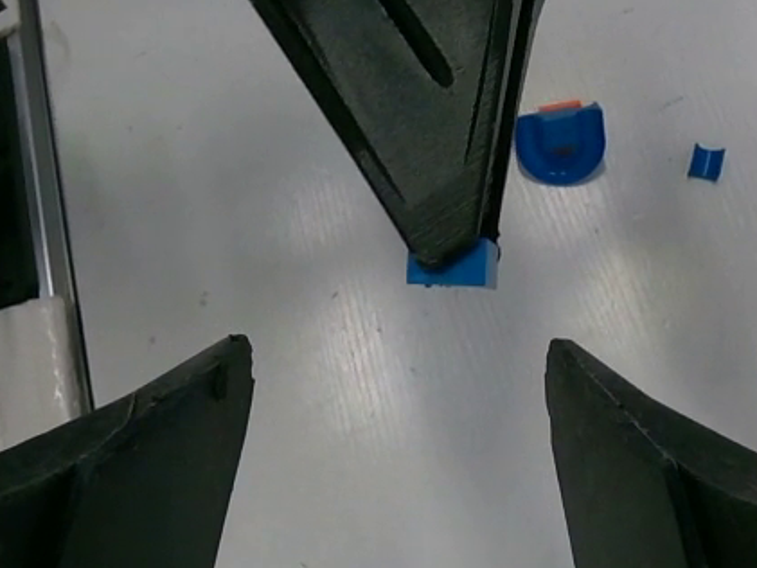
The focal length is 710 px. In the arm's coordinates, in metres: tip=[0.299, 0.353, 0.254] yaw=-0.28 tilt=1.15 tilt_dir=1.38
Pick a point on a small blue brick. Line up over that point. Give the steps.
Small blue brick: pixel (452, 266)
Going straight down, the gripper lands at: (505, 415)
Gap right in the image ≈ 0.014 m, ignoring height (the point only appears left of the landing spot because of the viewpoint)
Gap up in the image ≈ 0.016 m
Image right, in the arm's axes = (cos(yaw), sin(yaw)) = (cos(-0.28), sin(-0.28)) = (0.961, -0.276)
Image up, in the arm's axes = (-sin(yaw), cos(yaw)) = (0.276, 0.961)
Move = gap right · image right + gap up · image up = 0.014 · (0.961, -0.276) + 0.016 · (0.276, 0.961) = (0.018, 0.012) m
New position = tip + move = (0.299, 0.353) + (0.018, 0.012) = (0.317, 0.365) m
Distance to move = √(0.018² + 0.012²) = 0.022 m
Lined up to begin with (within 0.02 m)? 0.022 ≥ 0.02, so no
